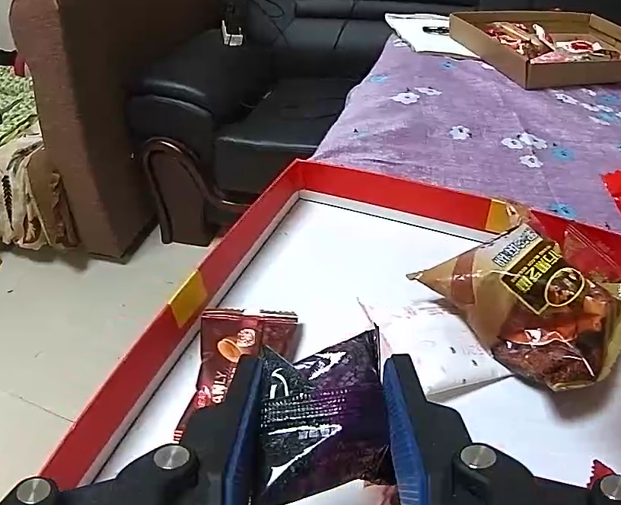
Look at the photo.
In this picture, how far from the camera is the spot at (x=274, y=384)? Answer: 0.111 m
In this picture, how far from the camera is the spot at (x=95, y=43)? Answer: 1.056 m
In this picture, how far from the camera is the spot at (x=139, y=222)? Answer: 1.472 m
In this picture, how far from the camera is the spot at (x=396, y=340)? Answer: 0.194 m
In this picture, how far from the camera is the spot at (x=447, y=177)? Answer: 0.337 m
